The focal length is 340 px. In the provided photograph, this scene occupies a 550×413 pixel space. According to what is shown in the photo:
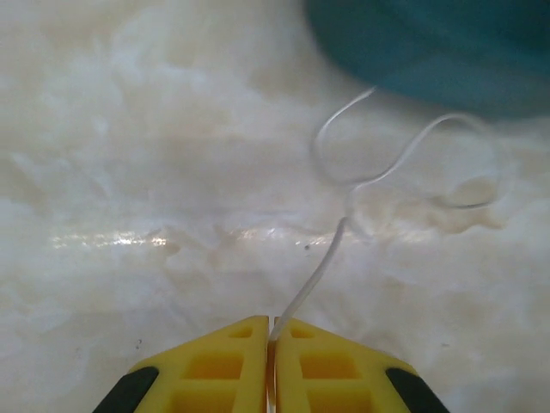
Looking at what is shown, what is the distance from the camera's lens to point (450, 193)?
0.558ft

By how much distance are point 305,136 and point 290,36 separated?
1.83 inches

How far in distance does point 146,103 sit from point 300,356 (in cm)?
11.8

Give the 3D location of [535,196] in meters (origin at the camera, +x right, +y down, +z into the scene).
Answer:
(0.144, -0.007, 0.181)

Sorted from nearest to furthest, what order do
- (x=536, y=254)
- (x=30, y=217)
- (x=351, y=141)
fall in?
(x=30, y=217) → (x=351, y=141) → (x=536, y=254)

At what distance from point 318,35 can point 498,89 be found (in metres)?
0.07

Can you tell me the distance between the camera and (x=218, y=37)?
14.8cm

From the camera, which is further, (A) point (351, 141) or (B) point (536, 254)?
(B) point (536, 254)

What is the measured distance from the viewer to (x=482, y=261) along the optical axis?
173mm

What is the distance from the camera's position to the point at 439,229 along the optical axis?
168 mm

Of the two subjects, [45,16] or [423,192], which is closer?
[45,16]

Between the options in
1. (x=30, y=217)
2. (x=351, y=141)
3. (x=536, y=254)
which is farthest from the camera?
(x=536, y=254)

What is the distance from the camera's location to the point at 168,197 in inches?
5.59

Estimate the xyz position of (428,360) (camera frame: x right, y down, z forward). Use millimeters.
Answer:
(79, 75, 166)

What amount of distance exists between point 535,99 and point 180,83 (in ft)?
0.45

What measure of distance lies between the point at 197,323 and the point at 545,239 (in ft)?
0.61

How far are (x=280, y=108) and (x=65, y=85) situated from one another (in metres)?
0.09

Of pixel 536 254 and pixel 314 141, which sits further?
pixel 536 254

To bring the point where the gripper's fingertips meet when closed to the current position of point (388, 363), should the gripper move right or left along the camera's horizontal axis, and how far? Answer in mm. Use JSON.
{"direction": "right", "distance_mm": 23}

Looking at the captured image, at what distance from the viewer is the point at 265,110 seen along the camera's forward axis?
15.1 centimetres

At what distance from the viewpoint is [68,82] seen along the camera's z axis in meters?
0.14

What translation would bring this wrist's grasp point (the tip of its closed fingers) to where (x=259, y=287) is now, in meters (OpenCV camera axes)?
(-0.005, 0.000, 0.055)

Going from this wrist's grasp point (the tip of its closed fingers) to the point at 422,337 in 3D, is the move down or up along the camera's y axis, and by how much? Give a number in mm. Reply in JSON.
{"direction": "down", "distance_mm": 29}

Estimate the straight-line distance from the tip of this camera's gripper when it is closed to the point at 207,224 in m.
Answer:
0.06

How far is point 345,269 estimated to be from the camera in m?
0.16

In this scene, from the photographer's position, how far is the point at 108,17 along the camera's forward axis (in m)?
0.14

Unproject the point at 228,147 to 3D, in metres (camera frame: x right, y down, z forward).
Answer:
(-0.018, -0.027, 0.147)
